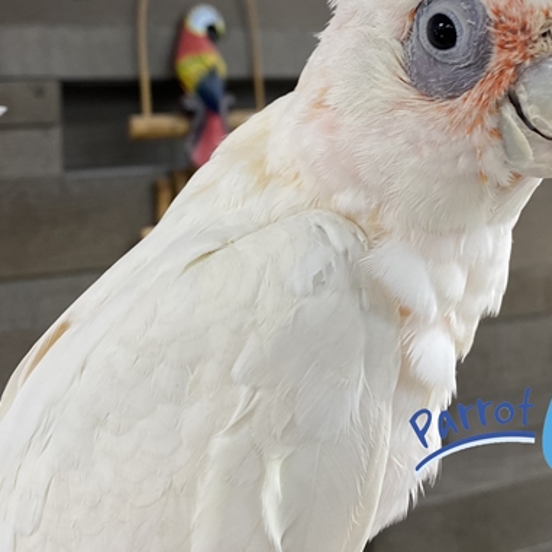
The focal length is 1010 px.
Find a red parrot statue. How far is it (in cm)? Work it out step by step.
Pixel: (203, 78)
Edges: (199, 3), (206, 161)
Apparent size = √((206 − 199)² + (161 − 3)²) = 158 px
Physical size ≈ 18.0 cm
Distance = focal length × physical size / apparent size = 1010 × 18.0 / 158 = 115.1 cm
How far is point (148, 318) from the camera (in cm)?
58.4
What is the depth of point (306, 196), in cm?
60.9
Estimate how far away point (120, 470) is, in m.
0.57
